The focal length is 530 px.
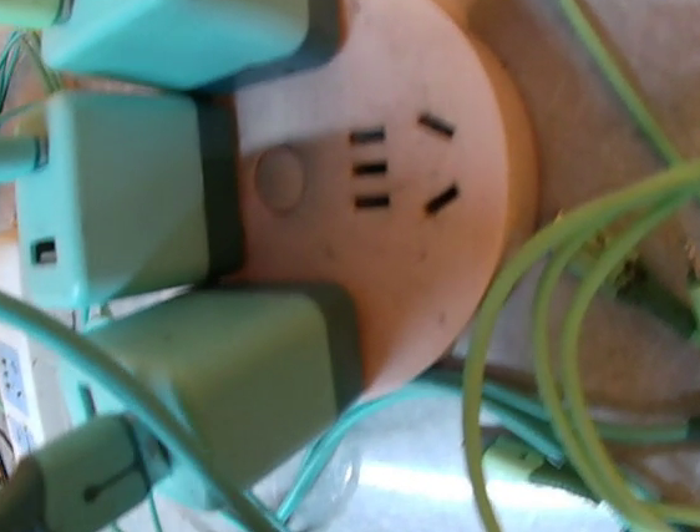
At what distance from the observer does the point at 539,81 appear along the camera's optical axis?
10.6 cm

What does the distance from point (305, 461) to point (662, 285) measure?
0.110m

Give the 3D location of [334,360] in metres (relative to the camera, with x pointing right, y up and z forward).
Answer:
(-0.003, -0.017, 0.094)

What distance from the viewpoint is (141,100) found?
9.1 cm

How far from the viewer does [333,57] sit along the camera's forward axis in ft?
0.320

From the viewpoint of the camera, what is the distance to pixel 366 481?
0.469ft

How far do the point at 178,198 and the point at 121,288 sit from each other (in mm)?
21

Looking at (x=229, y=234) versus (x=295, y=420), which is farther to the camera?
(x=229, y=234)

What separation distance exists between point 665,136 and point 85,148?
111 millimetres

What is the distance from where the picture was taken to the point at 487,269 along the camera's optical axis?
89mm

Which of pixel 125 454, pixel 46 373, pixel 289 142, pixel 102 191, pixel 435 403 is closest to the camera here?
pixel 125 454

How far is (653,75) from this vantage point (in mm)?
92

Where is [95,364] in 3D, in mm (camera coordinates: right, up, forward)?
(-33, -12, 61)

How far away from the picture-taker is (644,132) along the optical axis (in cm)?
9.5

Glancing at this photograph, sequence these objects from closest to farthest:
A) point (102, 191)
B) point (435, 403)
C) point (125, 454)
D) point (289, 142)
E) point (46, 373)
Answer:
point (125, 454) → point (102, 191) → point (289, 142) → point (435, 403) → point (46, 373)

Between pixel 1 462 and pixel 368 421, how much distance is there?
351 millimetres

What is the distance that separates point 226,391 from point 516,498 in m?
0.087

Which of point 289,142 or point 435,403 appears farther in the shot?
point 435,403

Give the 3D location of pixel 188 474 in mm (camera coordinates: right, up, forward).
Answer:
(-23, -30, 70)

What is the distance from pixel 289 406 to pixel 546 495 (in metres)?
0.075

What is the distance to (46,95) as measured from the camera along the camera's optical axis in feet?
0.691

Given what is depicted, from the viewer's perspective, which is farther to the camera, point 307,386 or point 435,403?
point 435,403

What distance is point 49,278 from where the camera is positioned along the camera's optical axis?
84 millimetres
